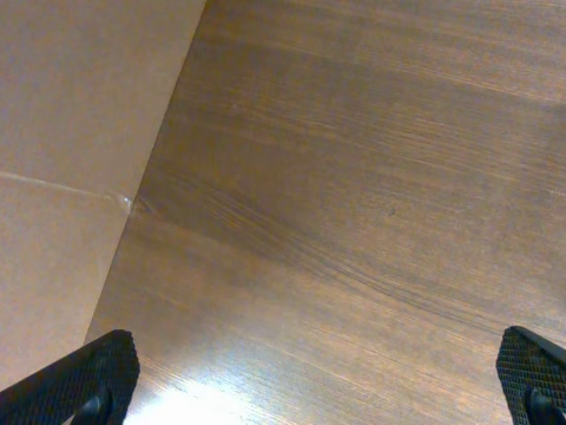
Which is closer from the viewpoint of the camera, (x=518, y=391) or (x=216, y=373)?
(x=518, y=391)

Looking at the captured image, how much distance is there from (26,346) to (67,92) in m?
0.32

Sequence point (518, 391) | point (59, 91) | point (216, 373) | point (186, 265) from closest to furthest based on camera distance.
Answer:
point (518, 391) → point (59, 91) → point (216, 373) → point (186, 265)

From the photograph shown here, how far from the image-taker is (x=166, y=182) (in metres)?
0.56

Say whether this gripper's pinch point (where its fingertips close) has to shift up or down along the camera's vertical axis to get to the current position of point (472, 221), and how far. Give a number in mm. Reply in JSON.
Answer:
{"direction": "up", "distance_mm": 24}

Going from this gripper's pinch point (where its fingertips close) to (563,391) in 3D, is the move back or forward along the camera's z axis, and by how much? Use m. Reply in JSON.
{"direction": "back", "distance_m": 0.028}

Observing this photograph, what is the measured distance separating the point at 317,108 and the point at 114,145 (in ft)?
0.90

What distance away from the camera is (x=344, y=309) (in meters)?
0.45

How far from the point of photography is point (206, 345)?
1.661ft

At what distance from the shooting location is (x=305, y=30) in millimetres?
526

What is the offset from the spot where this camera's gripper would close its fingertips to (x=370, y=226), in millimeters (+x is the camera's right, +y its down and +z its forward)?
(98, -18, 362)

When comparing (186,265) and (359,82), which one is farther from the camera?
(186,265)

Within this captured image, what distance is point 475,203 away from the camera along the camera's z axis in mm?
419

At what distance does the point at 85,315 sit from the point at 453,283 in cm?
50.0

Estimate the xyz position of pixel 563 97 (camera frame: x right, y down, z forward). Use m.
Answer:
(0.318, -0.131, 0.403)

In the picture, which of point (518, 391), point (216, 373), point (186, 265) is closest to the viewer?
point (518, 391)

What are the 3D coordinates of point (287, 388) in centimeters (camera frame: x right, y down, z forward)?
(0.6, 21.3, 46.2)

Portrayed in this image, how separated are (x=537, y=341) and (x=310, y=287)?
40.0 centimetres

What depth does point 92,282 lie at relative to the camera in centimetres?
56.2

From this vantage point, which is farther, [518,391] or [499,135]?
[499,135]

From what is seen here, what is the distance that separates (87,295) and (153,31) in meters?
0.38

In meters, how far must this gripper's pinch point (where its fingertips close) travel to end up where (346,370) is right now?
0.38

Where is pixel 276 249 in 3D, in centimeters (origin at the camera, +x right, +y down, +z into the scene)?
(-0.7, 4.7, 49.3)

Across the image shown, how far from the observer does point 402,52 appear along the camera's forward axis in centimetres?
47.5

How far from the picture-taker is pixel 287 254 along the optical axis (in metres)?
0.49

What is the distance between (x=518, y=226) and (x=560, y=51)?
211mm

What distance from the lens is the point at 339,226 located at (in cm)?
47.0
